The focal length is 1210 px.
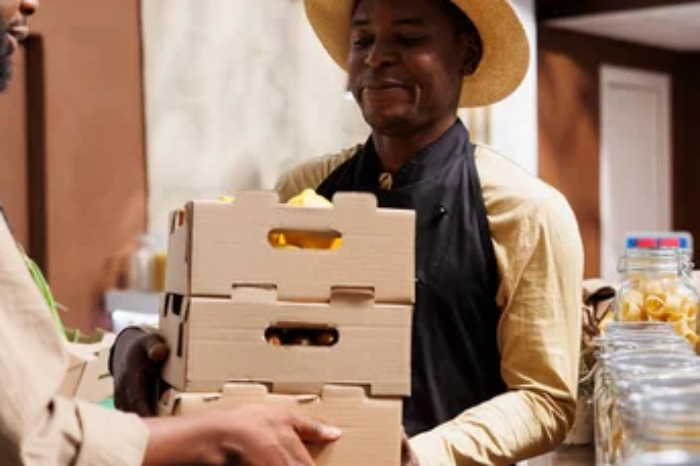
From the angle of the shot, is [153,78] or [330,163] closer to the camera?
[330,163]

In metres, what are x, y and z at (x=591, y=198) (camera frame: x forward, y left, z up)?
(8.42, -1.69, 0.24)

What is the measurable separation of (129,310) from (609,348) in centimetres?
393

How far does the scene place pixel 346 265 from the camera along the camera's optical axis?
1.45m

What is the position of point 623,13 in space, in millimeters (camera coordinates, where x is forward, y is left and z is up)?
(7467, -1699, 1365)

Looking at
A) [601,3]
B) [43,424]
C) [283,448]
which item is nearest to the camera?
[43,424]

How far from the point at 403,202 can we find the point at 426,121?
0.14 metres

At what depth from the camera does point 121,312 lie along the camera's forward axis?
4931mm

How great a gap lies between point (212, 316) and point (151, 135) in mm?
4220

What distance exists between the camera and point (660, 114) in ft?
30.5

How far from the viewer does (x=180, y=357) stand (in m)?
1.46

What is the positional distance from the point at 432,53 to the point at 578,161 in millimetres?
6535

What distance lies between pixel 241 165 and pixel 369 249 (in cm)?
448

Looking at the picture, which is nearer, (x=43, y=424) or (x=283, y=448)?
(x=43, y=424)

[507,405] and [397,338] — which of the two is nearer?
[397,338]

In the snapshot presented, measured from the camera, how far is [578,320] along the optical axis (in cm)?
183

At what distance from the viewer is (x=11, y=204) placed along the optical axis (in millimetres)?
5184

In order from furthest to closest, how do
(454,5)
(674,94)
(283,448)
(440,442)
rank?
1. (674,94)
2. (454,5)
3. (440,442)
4. (283,448)

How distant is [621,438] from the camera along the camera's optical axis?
1289 mm

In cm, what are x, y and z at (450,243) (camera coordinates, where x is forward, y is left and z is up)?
(183, -15, -2)

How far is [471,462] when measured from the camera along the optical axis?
1.65 metres

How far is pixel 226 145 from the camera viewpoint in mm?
5831

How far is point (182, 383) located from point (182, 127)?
14.2 ft
